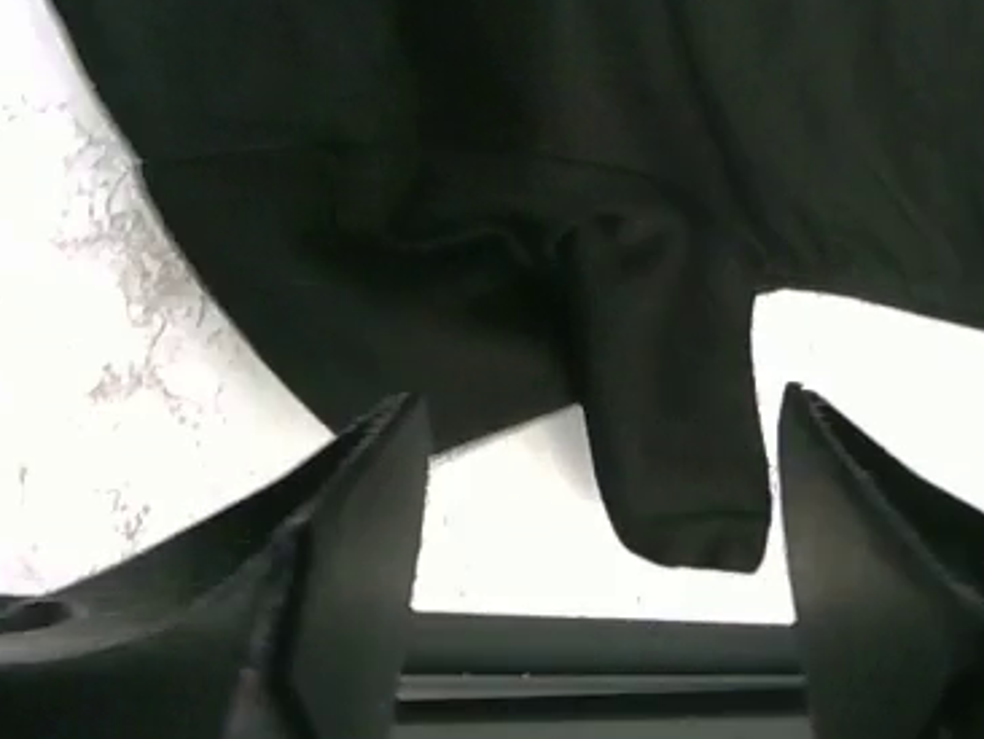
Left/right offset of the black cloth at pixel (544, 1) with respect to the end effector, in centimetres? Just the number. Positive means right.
-1.3
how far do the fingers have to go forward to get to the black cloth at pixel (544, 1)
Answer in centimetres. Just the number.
11.9
